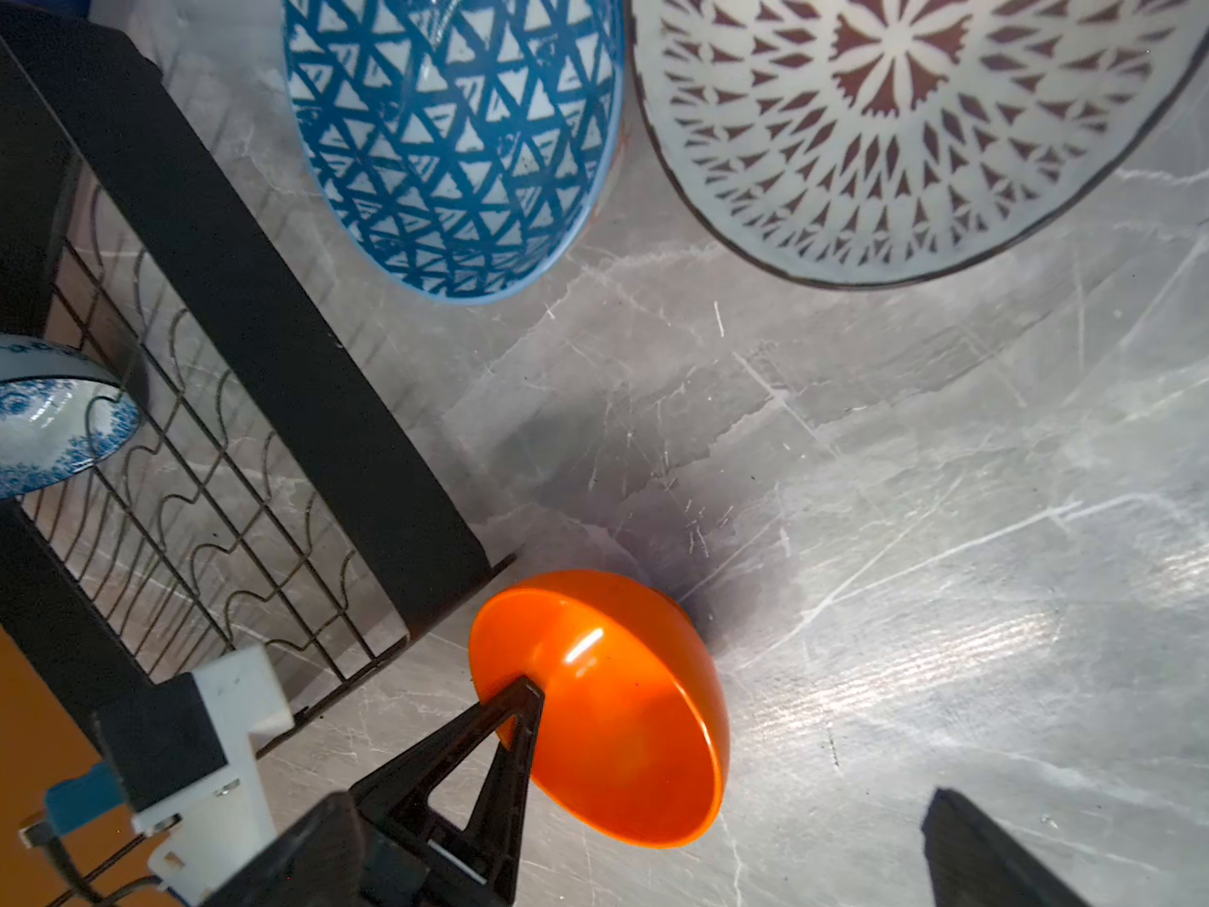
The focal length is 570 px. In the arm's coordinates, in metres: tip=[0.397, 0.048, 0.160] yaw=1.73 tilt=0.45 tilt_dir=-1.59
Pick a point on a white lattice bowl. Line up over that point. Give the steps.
White lattice bowl: at (903, 133)
Going straight down, the gripper lands at: (800, 497)
Error right in the picture ~ 0.019 m
Error up in the picture ~ 0.109 m
Picture right, in the arm's axes = (cos(yaw), sin(yaw)) = (cos(1.73), sin(1.73)) = (-0.159, 0.987)
Picture up, in the arm's axes = (-sin(yaw), cos(yaw)) = (-0.987, -0.159)
Move = error right * picture right + error up * picture up = 0.019 * (-0.159, 0.987) + 0.109 * (-0.987, -0.159) = (-0.111, 0.001) m
New position = tip + move = (0.397, 0.048) + (-0.111, 0.001) = (0.286, 0.049) m
Length of the move = sqrt((-0.111)**2 + 0.001**2) = 0.111 m
Lined up before moving (within 0.02 m)? 0.111 >= 0.02, so no
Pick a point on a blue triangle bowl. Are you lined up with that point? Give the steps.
Blue triangle bowl: at (453, 150)
Going straight down, the gripper lands at: (800, 497)
Error right in the picture ~ -0.134 m
Error up in the picture ~ 0.113 m
Picture right, in the arm's axes = (cos(yaw), sin(yaw)) = (cos(1.73), sin(1.73)) = (-0.159, 0.987)
Picture up, in the arm's axes = (-sin(yaw), cos(yaw)) = (-0.987, -0.159)
Move = error right * picture right + error up * picture up = -0.134 * (-0.159, 0.987) + 0.113 * (-0.987, -0.159) = (-0.090, -0.150) m
New position = tip + move = (0.397, 0.048) + (-0.090, -0.150) = (0.307, -0.102) m
Length of the move = sqrt((-0.090)**2 + (-0.150)**2) = 0.175 m
Lined up (within 0.02 m)? 0.175 >= 0.02, so no
